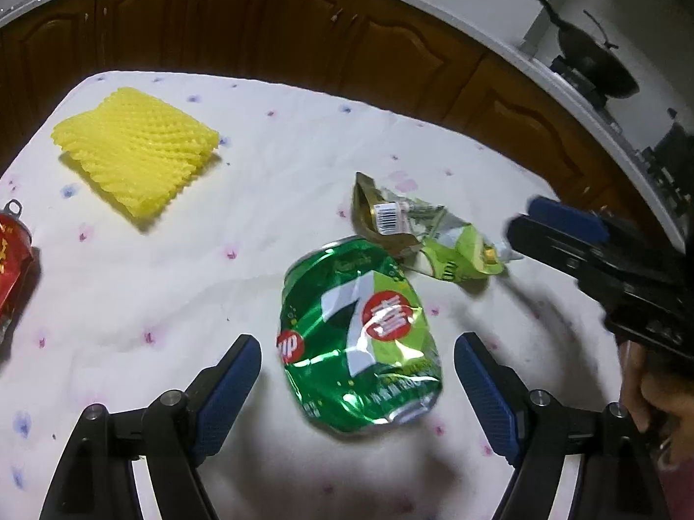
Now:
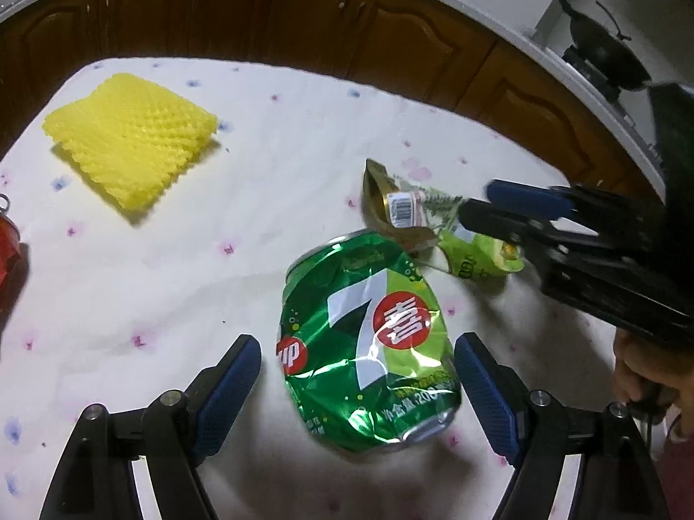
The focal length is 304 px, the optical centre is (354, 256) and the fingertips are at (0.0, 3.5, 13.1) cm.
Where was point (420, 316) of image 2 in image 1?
[403, 312]
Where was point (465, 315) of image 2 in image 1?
[448, 314]
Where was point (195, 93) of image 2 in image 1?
[196, 109]
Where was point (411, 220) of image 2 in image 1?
[396, 228]
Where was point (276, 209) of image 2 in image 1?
[273, 218]
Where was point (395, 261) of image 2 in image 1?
[380, 264]
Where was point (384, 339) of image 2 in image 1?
[371, 332]
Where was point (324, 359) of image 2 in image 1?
[318, 350]
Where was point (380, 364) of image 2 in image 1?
[369, 355]
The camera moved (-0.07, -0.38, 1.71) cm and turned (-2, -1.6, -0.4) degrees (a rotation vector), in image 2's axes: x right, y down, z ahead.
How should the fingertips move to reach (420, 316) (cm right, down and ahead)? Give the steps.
In image 1: (403, 312)
Lens distortion: too large to triangulate
Depth: about 12.5 cm
Right of the camera = (x - centre x) * depth / focal length = (420 - 354) * 12.5 / 304 = 2.7 cm
Down from the camera = (y - centre y) * depth / focal length = (316 - 256) * 12.5 / 304 = 2.5 cm
Offset = (right, down, depth) - fingertips = (2.7, 2.5, 12.5) - (0.0, 3.5, 13.1) = (2.7, -1.0, -0.6) cm
Is that point where the fingertips would close? maybe
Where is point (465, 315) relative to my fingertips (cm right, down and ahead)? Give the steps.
In image 1: (448, 314)
Lens distortion: too large to triangulate
Depth: about 17.6 cm
Right of the camera: about 6.8 cm
Down from the camera: about 3.6 cm
Offset = (right, down, depth) - fingertips = (6.8, 3.6, 17.6) - (0.0, 3.5, 13.1) = (6.8, 0.1, 4.5) cm
Is that point where the fingertips would close? no
